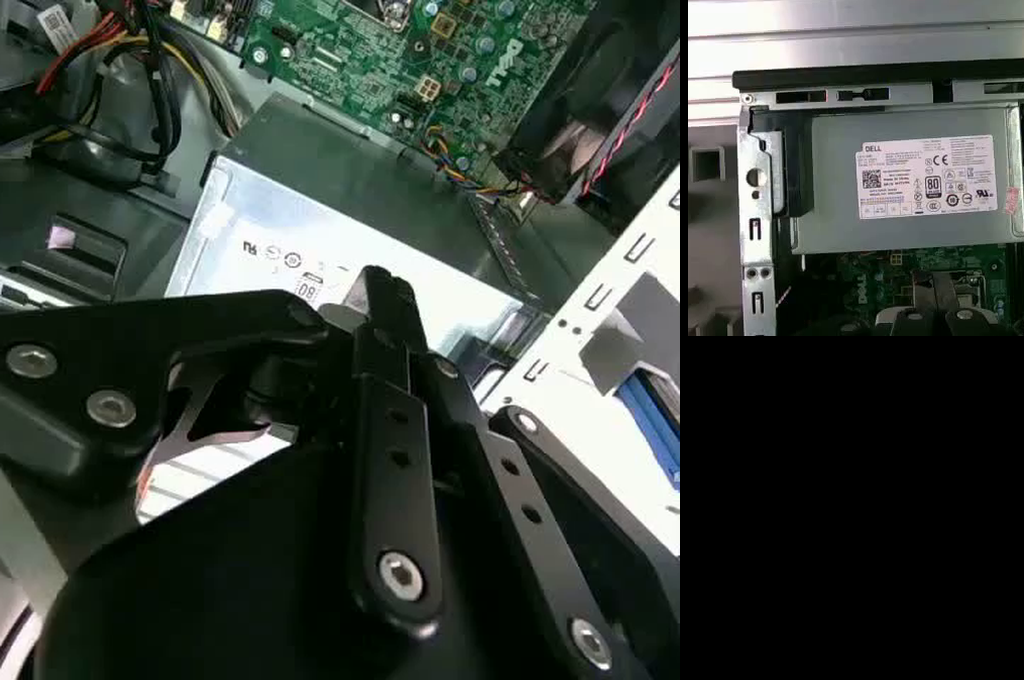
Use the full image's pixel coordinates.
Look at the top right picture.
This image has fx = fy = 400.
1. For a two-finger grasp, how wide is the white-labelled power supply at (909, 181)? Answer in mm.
76 millimetres.
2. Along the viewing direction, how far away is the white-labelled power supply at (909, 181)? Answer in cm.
22.2 centimetres.
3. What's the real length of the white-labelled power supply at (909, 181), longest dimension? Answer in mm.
116 millimetres.
